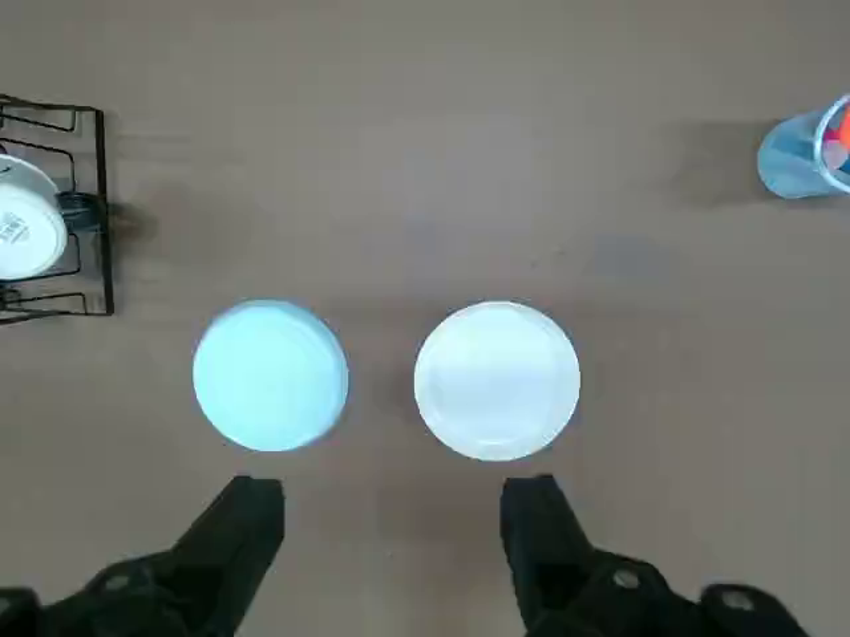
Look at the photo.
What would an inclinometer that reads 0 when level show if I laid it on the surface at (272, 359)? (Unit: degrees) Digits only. 8
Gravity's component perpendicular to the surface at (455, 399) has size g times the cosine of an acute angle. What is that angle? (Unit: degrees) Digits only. 7
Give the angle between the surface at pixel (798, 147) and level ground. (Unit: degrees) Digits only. 86
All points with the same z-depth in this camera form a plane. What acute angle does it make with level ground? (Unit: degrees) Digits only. 10
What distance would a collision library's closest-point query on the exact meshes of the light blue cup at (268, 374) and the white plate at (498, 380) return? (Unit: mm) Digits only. 78
